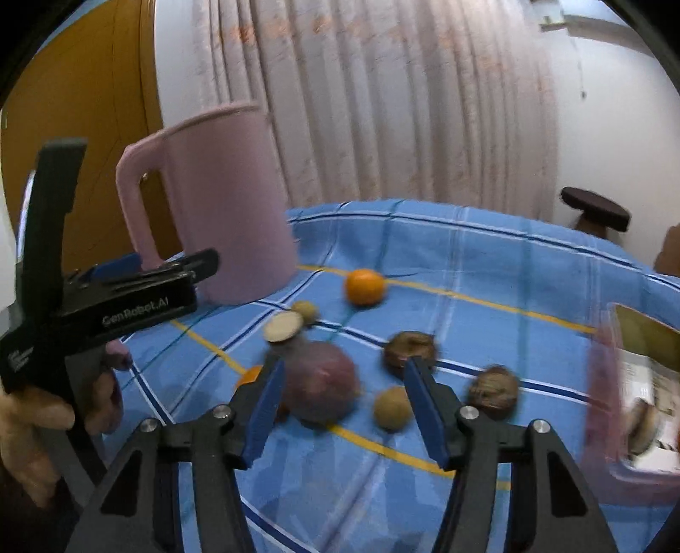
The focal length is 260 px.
**I want to know how far the purple fruit located at (321,383) is from the camera. Answer in inches.**
5.2

**the depth at the surface at (327,470), in inches?**
4.9

**Between the surface at (386,120) and the surface at (445,462), what's closest to the camera?**
surface at (445,462)

**I'd like the distance from the camera to the surface at (510,312). Answer in inches.**
7.9

**Estimate depth: the surface at (470,474). Answer in inches.**
1.9

